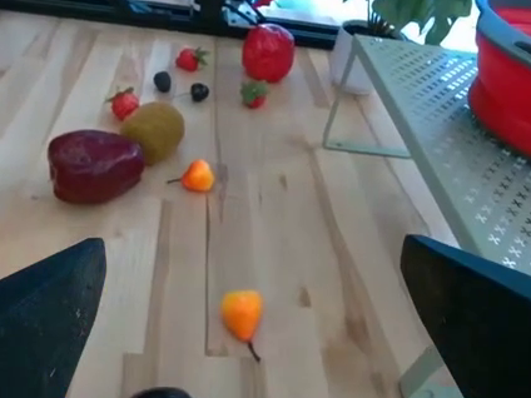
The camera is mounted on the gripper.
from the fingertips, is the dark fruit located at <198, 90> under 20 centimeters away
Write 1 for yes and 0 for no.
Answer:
0
